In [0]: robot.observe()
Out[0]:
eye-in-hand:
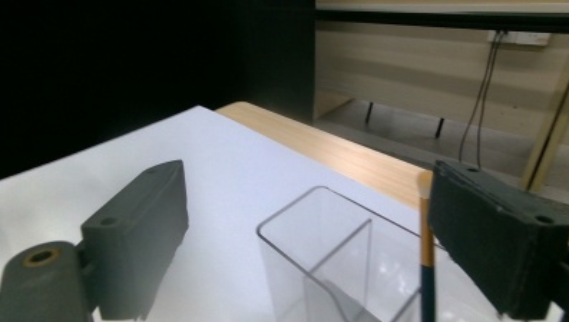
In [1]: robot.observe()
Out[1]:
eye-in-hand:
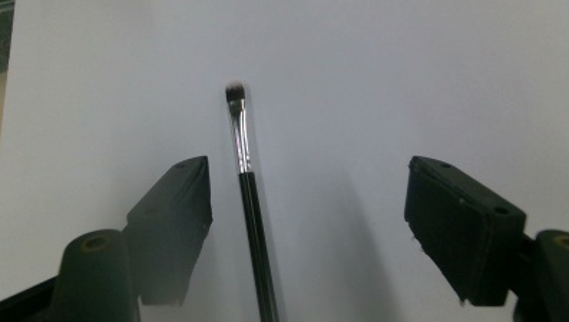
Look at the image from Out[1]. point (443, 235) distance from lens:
82 mm.
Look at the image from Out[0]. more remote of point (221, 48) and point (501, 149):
Point (501, 149).
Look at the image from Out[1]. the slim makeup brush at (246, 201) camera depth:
145 mm.
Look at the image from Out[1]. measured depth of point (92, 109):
169 mm.
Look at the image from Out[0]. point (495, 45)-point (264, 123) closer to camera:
Point (264, 123).
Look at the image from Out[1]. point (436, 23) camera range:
178 mm.
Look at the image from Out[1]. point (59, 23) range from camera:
191 mm.
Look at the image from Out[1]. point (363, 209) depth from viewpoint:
145 mm.
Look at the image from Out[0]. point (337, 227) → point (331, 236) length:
11 mm.
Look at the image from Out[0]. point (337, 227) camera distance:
218 mm.
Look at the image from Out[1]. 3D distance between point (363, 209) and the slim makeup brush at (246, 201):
54 mm.
